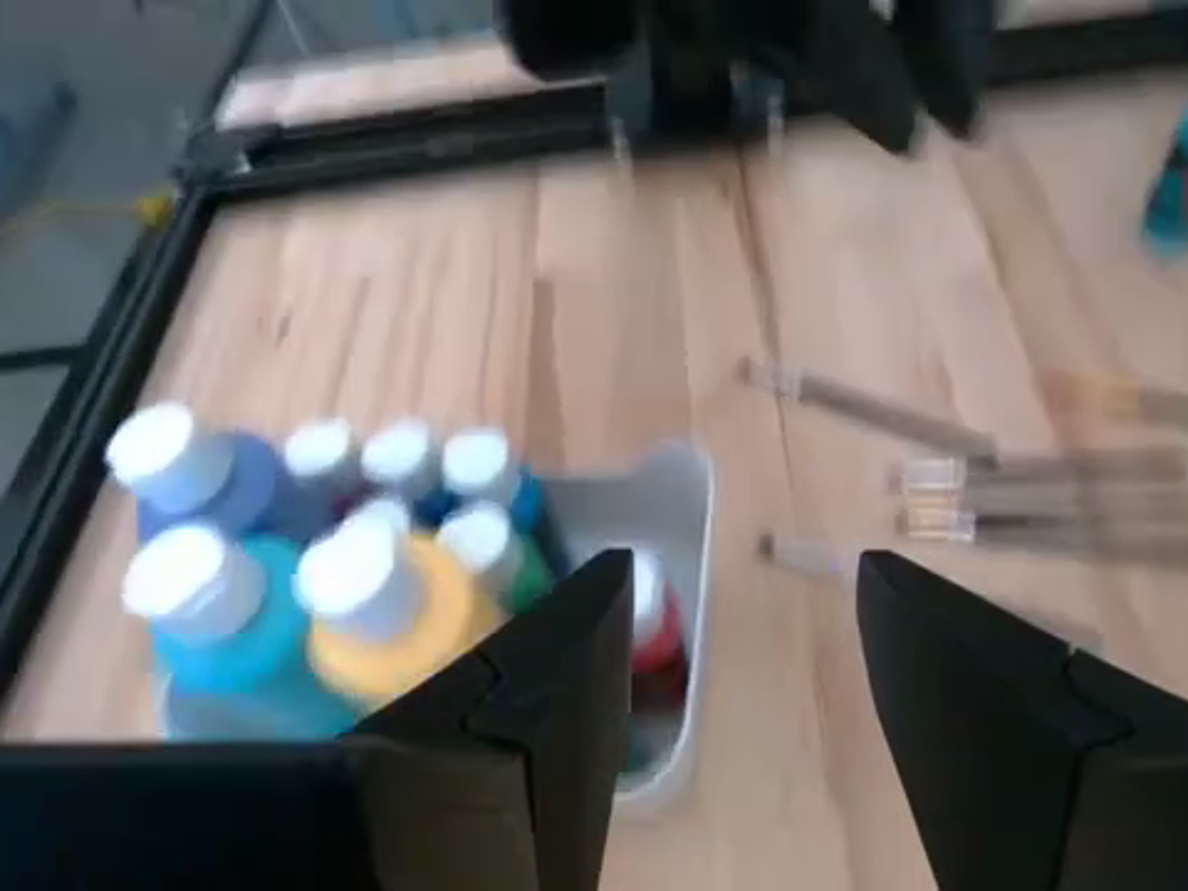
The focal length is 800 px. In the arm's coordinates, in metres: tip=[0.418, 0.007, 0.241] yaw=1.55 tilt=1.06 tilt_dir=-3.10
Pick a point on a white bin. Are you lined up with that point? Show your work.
White bin: at (667, 508)
Where the gripper would land if it went straight down: below the image
Error right in the image ≈ -0.038 m
Error up in the image ≈ 0.157 m
Image right, in the arm's axes = (cos(yaw), sin(yaw)) = (cos(1.55), sin(1.55)) = (0.021, 1.000)
Image up, in the arm's axes = (-sin(yaw), cos(yaw)) = (-1.000, 0.021)
Move = error right · image right + error up · image up = -0.038 · (0.021, 1.000) + 0.157 · (-1.000, 0.021) = (-0.158, -0.035) m
New position = tip + move = (0.418, 0.007) + (-0.158, -0.035) = (0.260, -0.028) m
Length of the move = √((-0.158)² + (-0.035)²) = 0.162 m
Lined up (within 0.02 m)? 0.162 ≥ 0.02, so no
